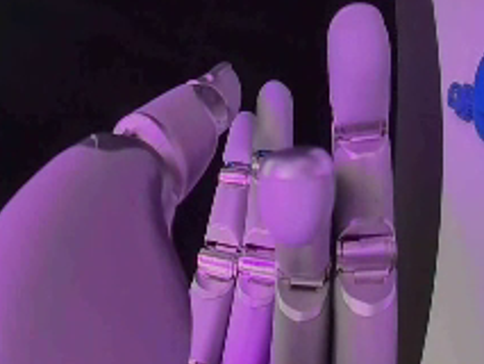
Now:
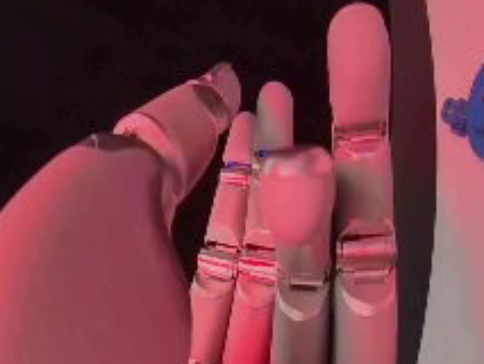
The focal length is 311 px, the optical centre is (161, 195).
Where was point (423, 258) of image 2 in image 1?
[429, 241]
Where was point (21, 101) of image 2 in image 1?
[26, 94]
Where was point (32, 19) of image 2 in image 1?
[36, 12]
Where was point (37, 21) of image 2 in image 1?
[41, 14]
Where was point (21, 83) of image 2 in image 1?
[25, 76]
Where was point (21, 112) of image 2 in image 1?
[26, 105]
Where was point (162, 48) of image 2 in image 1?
[166, 39]
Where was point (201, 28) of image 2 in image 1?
[205, 18]
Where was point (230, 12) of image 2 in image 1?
[234, 2]
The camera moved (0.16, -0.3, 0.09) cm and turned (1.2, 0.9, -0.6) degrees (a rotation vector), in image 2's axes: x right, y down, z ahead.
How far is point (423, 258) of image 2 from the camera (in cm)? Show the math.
Same point in image 1: (429, 241)
Lens distortion: too large to triangulate
Depth by eye ≈ 20.0 cm
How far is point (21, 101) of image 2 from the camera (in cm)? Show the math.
Same point in image 1: (26, 94)
Lens distortion: too large to triangulate
Depth by eye ≈ 75.8 cm
